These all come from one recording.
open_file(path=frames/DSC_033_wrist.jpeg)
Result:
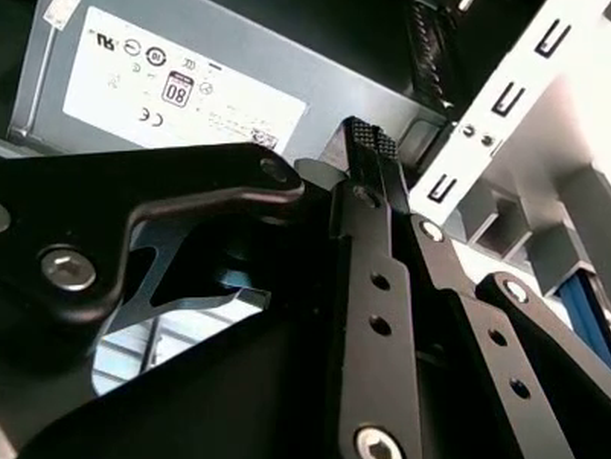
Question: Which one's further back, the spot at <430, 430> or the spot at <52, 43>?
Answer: As for the spot at <430, 430> and the spot at <52, 43>, the farther away is the spot at <52, 43>.

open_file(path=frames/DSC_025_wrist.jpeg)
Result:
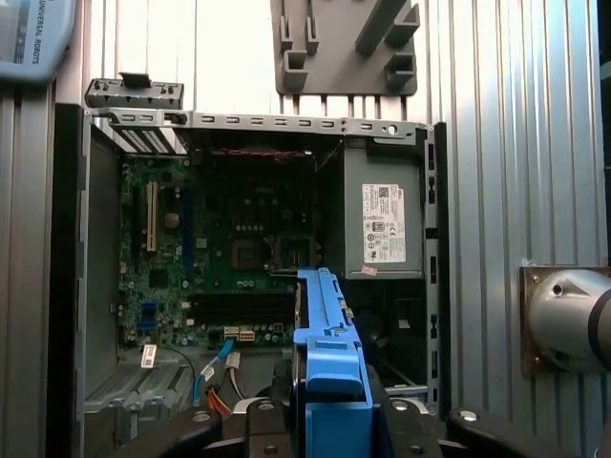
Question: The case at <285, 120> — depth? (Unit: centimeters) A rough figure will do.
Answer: The case at <285, 120> lies at roughly 35 cm from the camera.

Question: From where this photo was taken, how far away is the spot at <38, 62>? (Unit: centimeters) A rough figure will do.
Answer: Looking through the camera, the spot at <38, 62> is about 45 cm away.

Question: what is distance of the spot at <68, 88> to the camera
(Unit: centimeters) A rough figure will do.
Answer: The distance between the lens and the spot at <68, 88> is 49 cm.

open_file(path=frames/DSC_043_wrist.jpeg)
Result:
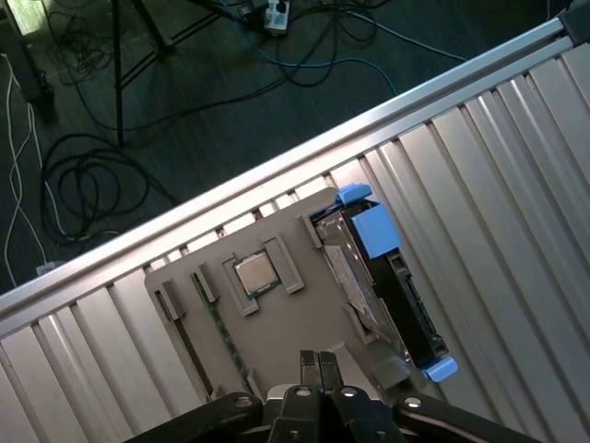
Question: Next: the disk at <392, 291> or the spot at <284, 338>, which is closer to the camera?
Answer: Looking at the disk at <392, 291> and the spot at <284, 338>, the camera sits closer to the disk at <392, 291>.

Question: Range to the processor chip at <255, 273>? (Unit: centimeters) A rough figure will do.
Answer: The range from the camera to the processor chip at <255, 273> is 34 cm.

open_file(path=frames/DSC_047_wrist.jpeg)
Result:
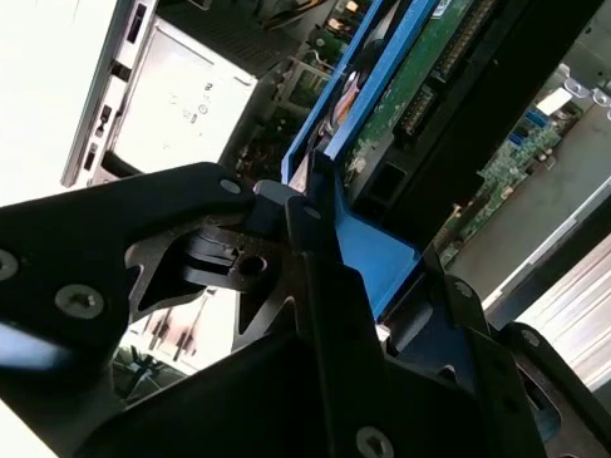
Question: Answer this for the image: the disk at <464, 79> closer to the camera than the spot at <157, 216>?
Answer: no

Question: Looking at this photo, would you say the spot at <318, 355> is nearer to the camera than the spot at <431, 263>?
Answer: yes

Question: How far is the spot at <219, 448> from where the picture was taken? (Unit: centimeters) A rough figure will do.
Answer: Along the camera's viewing axis, the spot at <219, 448> is 6 cm out.

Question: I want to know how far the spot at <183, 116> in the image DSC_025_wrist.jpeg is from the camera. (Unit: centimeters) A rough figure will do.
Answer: The estimated depth of the spot at <183, 116> in the image DSC_025_wrist.jpeg from the camera is 34 cm.

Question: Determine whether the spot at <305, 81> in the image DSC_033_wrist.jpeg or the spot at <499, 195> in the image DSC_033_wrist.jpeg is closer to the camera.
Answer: The spot at <305, 81> in the image DSC_033_wrist.jpeg and the spot at <499, 195> in the image DSC_033_wrist.jpeg differ in depth, and the closer of them is the spot at <305, 81> in the image DSC_033_wrist.jpeg.

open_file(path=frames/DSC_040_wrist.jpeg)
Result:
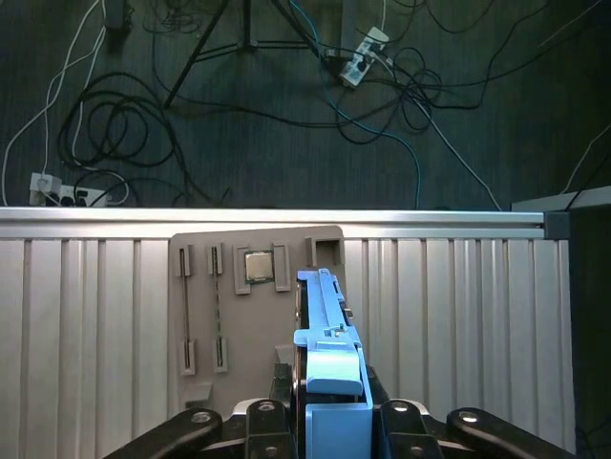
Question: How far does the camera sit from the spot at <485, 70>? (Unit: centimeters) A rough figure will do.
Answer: The spot at <485, 70> sits 147 cm from the camera.

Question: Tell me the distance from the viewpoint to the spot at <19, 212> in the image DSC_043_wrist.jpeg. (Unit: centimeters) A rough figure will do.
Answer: The spot at <19, 212> in the image DSC_043_wrist.jpeg has a depth from the camera of 119 cm.

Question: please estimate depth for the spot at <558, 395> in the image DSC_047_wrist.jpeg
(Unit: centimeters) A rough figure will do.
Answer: The distance from the camera to the spot at <558, 395> in the image DSC_047_wrist.jpeg is 10 cm.

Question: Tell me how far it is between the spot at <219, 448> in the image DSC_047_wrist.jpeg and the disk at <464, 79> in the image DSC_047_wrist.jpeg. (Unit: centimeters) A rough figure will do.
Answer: The real-world distance between the spot at <219, 448> in the image DSC_047_wrist.jpeg and the disk at <464, 79> in the image DSC_047_wrist.jpeg is approximately 10 cm.

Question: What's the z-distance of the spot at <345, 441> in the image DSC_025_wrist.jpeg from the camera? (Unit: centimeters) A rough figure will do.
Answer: The distance from the camera to the spot at <345, 441> in the image DSC_025_wrist.jpeg comes out to 11 cm.

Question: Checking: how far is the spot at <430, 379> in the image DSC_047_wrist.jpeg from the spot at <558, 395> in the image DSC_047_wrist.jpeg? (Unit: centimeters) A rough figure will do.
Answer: The direct distance between the spot at <430, 379> in the image DSC_047_wrist.jpeg and the spot at <558, 395> in the image DSC_047_wrist.jpeg works out to 4 cm.

